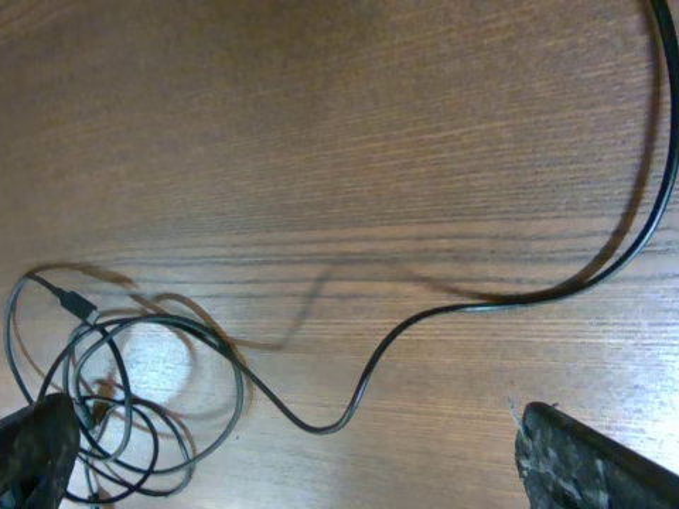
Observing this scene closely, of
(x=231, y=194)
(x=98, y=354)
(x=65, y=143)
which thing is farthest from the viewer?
(x=98, y=354)

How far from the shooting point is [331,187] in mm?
217

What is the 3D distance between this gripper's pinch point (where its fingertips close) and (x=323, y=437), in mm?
193

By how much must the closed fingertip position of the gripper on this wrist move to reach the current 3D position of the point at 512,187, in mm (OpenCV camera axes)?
(78, -62, 98)

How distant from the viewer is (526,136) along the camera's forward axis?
18.5 centimetres

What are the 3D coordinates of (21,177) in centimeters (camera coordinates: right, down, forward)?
(-20.7, -5.0, 28.1)

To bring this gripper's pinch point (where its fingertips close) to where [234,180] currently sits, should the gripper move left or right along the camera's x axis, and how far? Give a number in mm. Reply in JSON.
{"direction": "left", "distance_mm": 46}

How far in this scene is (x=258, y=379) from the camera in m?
0.27

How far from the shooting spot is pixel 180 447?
322 millimetres

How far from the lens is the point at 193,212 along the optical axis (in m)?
0.25

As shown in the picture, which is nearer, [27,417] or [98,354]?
[27,417]

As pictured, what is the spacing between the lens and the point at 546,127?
0.18 meters

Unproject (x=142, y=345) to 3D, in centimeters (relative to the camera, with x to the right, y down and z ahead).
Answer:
(-13.3, 6.1, 29.8)

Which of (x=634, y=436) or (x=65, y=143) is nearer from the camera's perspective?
(x=634, y=436)

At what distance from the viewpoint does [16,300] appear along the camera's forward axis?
1.074 ft

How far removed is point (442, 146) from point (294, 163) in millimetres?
68

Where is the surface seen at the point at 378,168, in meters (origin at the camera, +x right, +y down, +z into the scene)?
(0.017, -0.038, 0.207)

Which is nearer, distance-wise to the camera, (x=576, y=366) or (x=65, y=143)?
(x=576, y=366)

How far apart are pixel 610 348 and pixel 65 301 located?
0.32m

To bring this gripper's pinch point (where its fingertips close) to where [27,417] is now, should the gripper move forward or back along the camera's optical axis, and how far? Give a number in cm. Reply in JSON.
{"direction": "back", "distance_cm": 2.0}

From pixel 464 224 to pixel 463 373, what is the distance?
0.250 ft

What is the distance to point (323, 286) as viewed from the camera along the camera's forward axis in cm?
23.7

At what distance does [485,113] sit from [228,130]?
4.69 inches

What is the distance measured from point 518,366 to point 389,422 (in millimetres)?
76

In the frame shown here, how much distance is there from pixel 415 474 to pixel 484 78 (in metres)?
0.21

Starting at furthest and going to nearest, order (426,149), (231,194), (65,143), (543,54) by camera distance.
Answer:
(65,143) → (231,194) → (426,149) → (543,54)

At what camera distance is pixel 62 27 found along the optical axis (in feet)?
0.77
